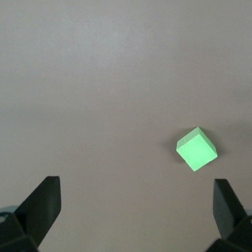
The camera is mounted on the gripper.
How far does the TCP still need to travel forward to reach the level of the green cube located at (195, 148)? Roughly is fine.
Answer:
14 in
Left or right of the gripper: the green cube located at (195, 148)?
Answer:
Right
